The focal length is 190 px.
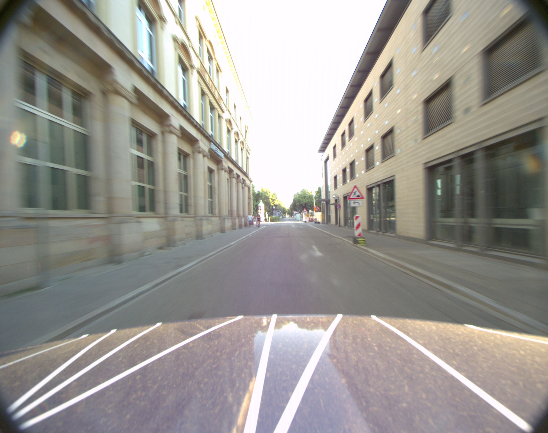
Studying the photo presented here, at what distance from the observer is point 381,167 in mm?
11696

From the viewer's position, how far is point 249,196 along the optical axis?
100.0 feet

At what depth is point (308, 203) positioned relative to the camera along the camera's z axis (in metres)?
71.5

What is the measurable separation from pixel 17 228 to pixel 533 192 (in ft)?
45.0

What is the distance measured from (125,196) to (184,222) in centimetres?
464

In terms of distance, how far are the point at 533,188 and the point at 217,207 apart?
54.8 ft

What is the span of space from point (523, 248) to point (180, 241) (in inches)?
477

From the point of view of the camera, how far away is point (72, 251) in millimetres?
5202

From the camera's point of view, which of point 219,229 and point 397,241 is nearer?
point 397,241

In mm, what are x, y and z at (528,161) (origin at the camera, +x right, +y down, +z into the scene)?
(7819, -1780, 5945)

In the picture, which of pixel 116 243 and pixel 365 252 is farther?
pixel 365 252

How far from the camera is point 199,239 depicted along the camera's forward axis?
40.0 ft

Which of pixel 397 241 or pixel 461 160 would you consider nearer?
pixel 461 160

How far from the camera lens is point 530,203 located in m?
6.04

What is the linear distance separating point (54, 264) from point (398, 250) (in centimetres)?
1103

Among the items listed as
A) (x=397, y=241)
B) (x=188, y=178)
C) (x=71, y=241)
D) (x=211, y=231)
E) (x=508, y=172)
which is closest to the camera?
(x=71, y=241)

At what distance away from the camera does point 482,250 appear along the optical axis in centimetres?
576

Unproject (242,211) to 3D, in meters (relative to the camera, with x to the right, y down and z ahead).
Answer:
(-3.96, -0.89, 23.50)

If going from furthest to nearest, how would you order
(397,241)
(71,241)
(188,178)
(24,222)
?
(188,178) > (397,241) > (71,241) > (24,222)

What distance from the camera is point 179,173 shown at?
11.2 meters

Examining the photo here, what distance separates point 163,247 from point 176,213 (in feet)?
5.71

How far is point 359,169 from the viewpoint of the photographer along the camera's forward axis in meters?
15.1

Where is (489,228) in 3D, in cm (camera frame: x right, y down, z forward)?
(636, 29, 569)
